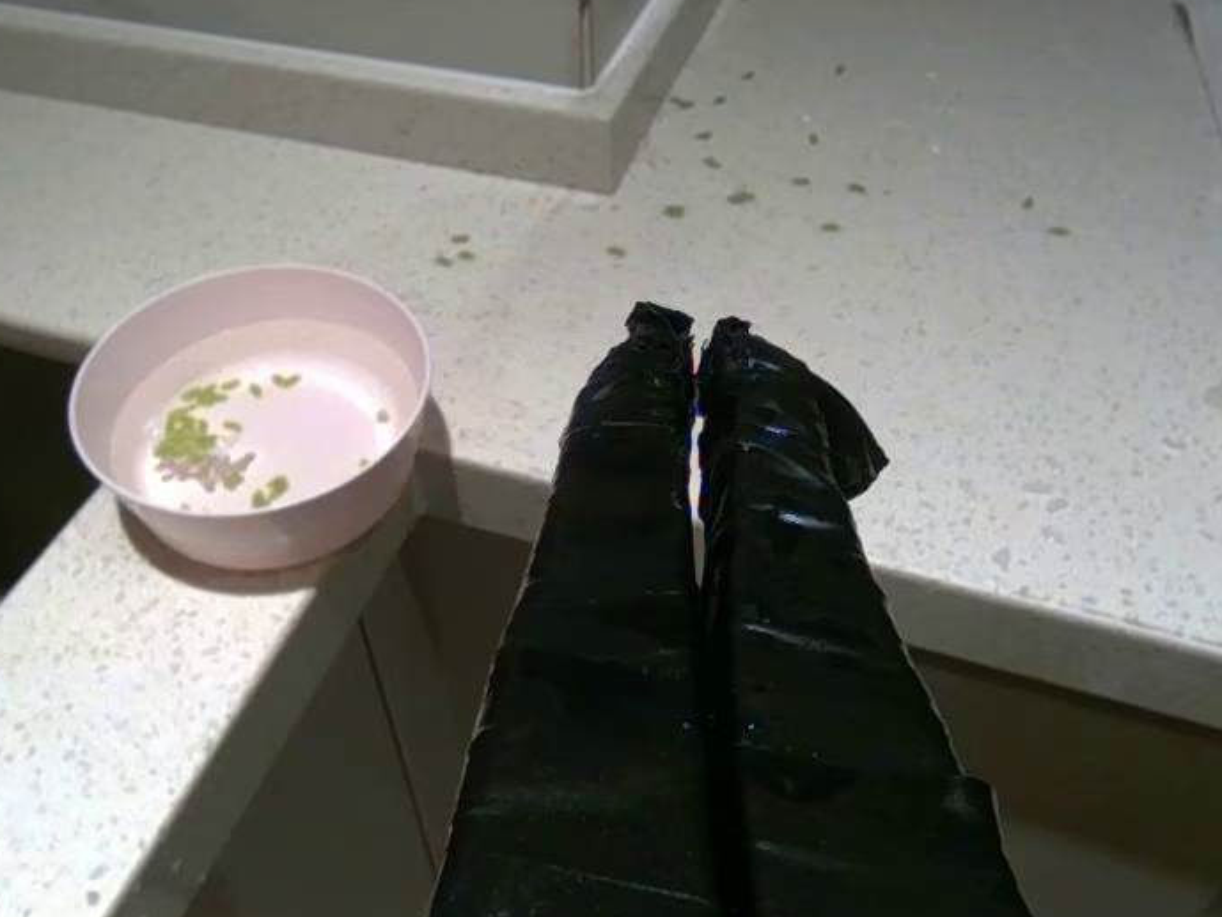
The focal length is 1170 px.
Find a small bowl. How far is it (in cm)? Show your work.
Pixel: (252, 389)
Endpoints: (70, 417), (419, 417)
Span in pixels = 419 - 70 = 349 px
Real span: about 11.7 cm
Depth = focal length * real span / span in pixels = 1170 * 11.7 / 349 = 39.2 cm
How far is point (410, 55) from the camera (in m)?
0.542
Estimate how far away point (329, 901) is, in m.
0.503
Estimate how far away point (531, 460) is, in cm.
43.1
